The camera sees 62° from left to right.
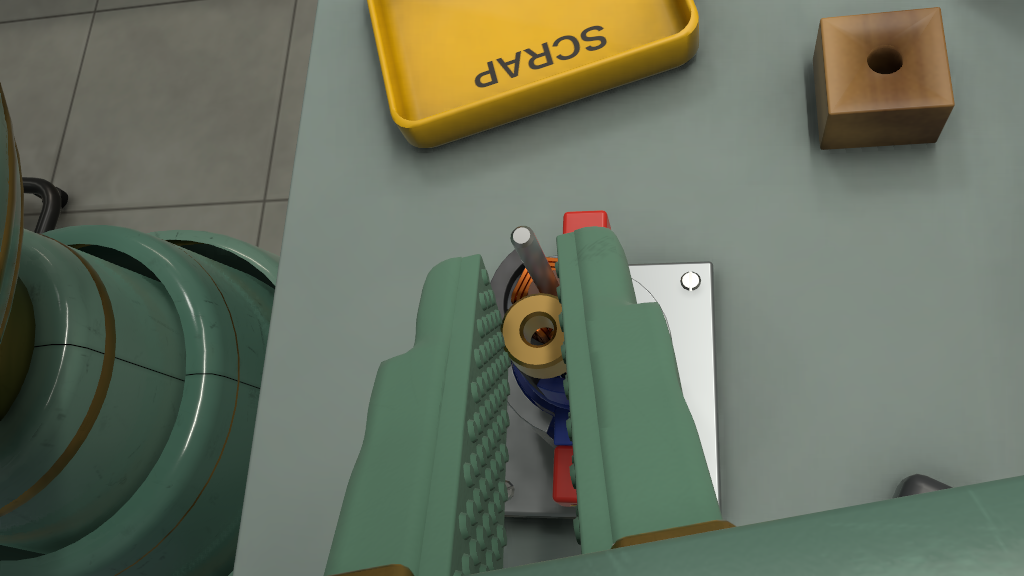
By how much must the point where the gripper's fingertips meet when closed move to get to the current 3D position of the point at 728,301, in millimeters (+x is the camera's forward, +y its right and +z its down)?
(150, 74, 4)

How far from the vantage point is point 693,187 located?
320mm

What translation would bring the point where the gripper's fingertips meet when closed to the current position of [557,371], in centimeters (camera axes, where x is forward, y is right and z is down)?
(-0.2, 0.5, 1.4)

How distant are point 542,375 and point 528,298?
1.4cm

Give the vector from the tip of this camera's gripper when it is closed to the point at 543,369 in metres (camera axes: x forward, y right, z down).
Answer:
(-0.005, 0.002, 0.014)

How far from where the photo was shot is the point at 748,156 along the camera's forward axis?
320mm

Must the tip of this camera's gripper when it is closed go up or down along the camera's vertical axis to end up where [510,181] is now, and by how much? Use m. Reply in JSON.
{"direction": "up", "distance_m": 0.043}

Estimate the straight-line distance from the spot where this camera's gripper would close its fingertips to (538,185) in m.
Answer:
0.187

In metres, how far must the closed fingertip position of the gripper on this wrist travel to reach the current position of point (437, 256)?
0.185

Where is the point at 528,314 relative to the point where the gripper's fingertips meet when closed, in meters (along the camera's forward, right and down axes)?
(-0.002, -0.001, 0.004)

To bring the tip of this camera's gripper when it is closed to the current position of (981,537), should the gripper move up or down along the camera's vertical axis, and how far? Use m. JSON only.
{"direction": "down", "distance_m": 0.016}

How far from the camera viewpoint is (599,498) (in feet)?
0.291

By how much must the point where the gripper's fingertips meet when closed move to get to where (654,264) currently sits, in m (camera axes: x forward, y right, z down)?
(0.152, 0.048, -0.009)

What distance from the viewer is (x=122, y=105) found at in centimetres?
144.4

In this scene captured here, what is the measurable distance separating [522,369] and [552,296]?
0.014 metres

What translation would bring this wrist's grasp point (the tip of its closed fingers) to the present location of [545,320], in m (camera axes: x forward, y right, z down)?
(0.000, 0.003, 0.005)

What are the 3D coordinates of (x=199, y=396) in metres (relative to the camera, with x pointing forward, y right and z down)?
(0.514, -0.190, 0.066)

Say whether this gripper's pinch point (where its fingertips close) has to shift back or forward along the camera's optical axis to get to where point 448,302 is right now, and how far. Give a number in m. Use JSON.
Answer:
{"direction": "back", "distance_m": 0.019}

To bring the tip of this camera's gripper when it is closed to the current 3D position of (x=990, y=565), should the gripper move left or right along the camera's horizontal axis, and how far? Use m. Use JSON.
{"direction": "right", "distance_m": 0.028}
